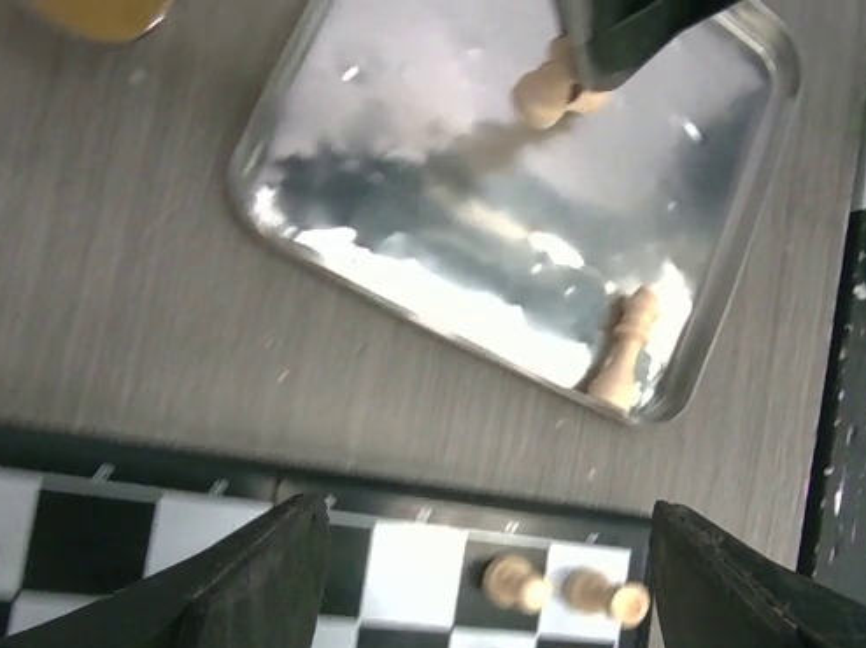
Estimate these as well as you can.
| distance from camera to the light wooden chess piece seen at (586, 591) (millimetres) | 261 |
